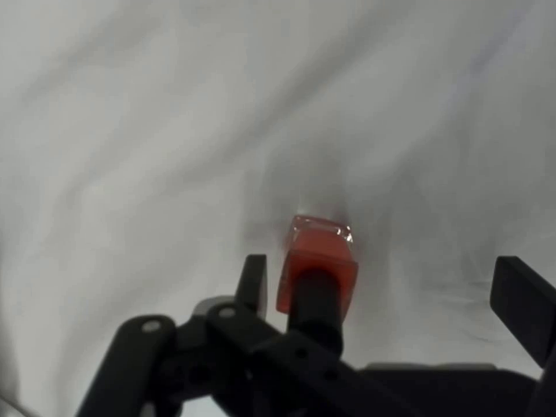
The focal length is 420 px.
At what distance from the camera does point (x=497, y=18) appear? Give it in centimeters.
That's 16.3 cm.

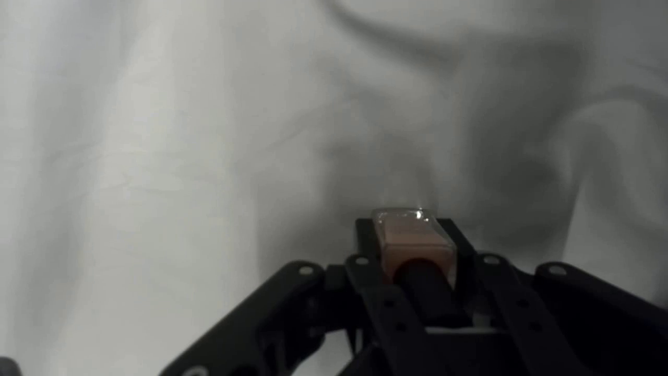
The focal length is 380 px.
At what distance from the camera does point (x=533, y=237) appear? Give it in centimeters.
That's 17.0 cm.

